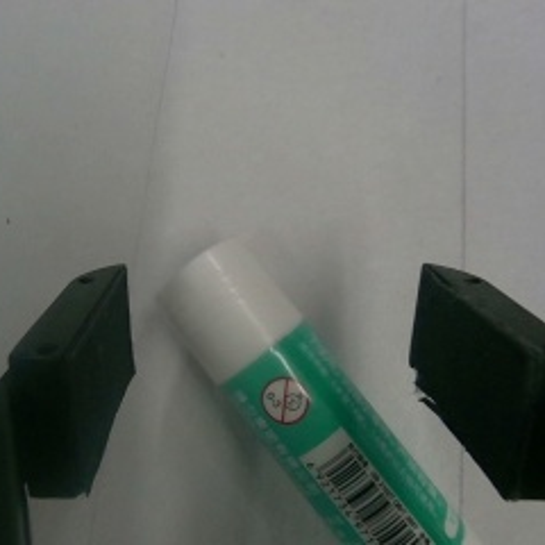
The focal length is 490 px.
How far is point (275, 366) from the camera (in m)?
0.103
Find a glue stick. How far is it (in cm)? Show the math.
Position in the image: (369, 489)
Edges: (268, 448), (351, 383)
Apparent span = sqrt((351 - 268)^2 + (448 - 383)^2) = 105 px
Physical span: about 2.2 cm
Depth = focal length * physical span / apparent span = 490 * 2.2 / 105 = 10.3 cm
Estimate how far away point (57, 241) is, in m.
0.134
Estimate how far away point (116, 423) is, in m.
0.121
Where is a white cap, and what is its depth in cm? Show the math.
Position in the image: (230, 309)
Edges: (191, 264), (261, 353)
Apparent span = sqrt((261 - 191)^2 + (353 - 264)^2) = 113 px
Physical span: about 2.5 cm
Depth = focal length * physical span / apparent span = 490 * 2.5 / 113 = 10.8 cm
